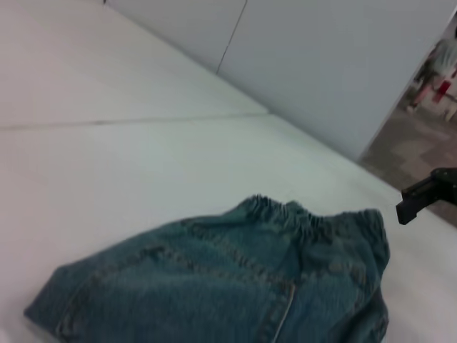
Prompt: Would you say the shorts at (236, 285) or the point at (293, 241) is farther from the camera?
Response: the point at (293, 241)

Prompt: Would you say the point at (336, 63) or the point at (116, 72) is farther from the camera?
Response: the point at (336, 63)

Prompt: Would you say the point at (67, 234) or the point at (179, 204) is farther from the camera?
Response: the point at (179, 204)

Prompt: Would you say the point at (340, 80) or the point at (280, 269) is farther from the camera?
Response: the point at (340, 80)

Prompt: distance from the point at (280, 269) to the point at (67, 234)? Answer in cm. Round it.
Response: 18 cm

Prompt: How far apart are the point at (336, 63) and the shorts at (236, 285) in real space, point to point? Answer in cm. Round it.
Response: 63 cm

